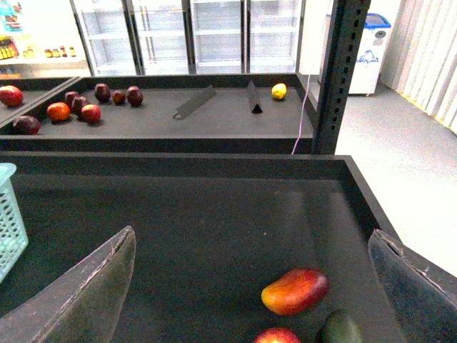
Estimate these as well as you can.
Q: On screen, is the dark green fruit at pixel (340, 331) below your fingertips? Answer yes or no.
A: yes
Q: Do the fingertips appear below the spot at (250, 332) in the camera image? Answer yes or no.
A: no
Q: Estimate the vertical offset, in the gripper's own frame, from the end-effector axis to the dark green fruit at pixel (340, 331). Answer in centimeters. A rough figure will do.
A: 34 down
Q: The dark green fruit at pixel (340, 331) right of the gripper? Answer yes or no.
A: yes
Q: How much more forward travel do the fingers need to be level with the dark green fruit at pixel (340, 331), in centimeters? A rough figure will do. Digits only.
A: 17
